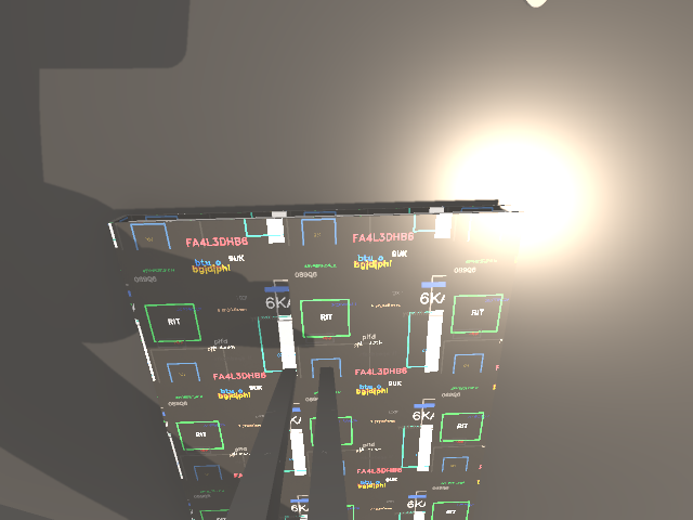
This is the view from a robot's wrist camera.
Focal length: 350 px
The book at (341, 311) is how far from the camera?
13.9cm
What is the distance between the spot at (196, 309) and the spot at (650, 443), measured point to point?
23.7cm
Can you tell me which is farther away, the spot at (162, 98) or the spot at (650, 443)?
The spot at (650, 443)
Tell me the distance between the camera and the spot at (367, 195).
13.3cm
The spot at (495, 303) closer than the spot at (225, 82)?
No
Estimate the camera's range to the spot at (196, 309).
13.8cm
